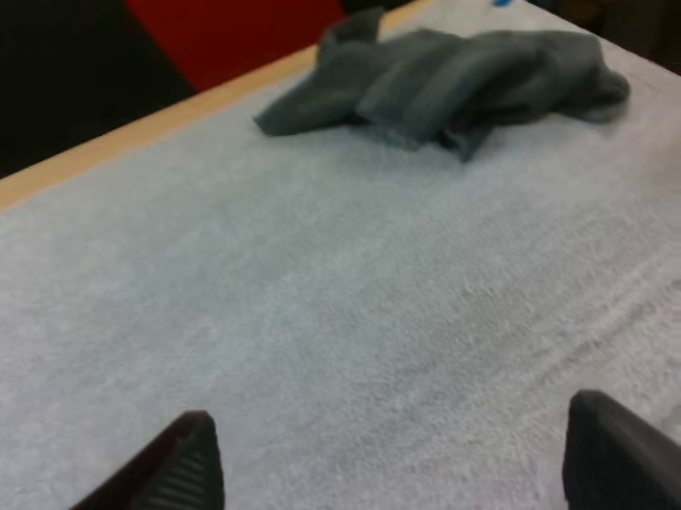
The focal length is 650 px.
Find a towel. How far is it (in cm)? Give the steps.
Position in the image: (447, 81)
Edges: (312, 71), (617, 108)
Size in pixels = sqrt((617 - 312)^2 + (108 - 71)^2) = 307 px
Real size: about 28.8 cm
Distance from the camera = focal length * real size / size in pixels = 650 * 28.8 / 307 = 61.0 cm
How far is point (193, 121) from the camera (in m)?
0.615
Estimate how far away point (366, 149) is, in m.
0.581
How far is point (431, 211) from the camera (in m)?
0.524
